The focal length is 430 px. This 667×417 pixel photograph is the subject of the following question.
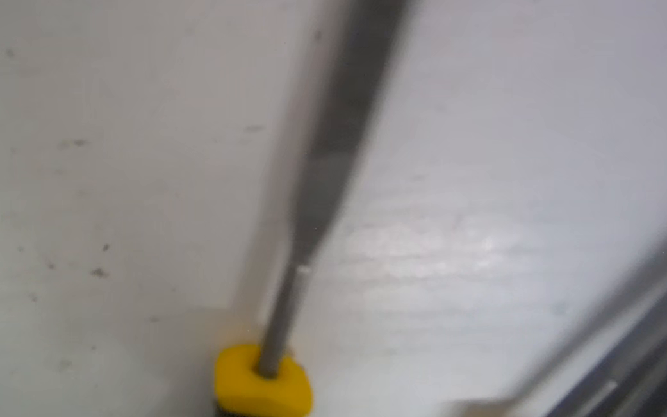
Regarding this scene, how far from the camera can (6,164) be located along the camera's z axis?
5.2 centimetres

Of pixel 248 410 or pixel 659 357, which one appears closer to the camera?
pixel 248 410

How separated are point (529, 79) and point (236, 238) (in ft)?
0.144

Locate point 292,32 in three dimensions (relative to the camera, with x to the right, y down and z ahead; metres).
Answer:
(-0.006, -0.020, 0.055)

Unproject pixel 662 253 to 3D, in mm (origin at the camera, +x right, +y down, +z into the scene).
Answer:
(49, 7, 83)

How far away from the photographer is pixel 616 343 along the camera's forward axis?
0.298 feet

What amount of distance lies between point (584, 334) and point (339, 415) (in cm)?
4.5

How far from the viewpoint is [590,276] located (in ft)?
0.271

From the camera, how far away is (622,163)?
0.074m

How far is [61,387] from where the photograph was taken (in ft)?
0.229

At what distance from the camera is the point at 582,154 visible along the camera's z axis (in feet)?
0.236

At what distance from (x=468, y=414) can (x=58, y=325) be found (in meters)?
0.080

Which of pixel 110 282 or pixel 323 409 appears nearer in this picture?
pixel 110 282

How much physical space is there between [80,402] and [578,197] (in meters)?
0.090

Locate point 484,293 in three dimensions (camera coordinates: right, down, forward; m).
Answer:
(0.023, 0.013, 0.080)

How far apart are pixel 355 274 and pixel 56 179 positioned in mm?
48

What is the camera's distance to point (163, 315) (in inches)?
2.70

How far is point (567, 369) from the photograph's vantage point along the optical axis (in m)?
0.092

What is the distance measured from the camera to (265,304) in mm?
72

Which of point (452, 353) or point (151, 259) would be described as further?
point (452, 353)
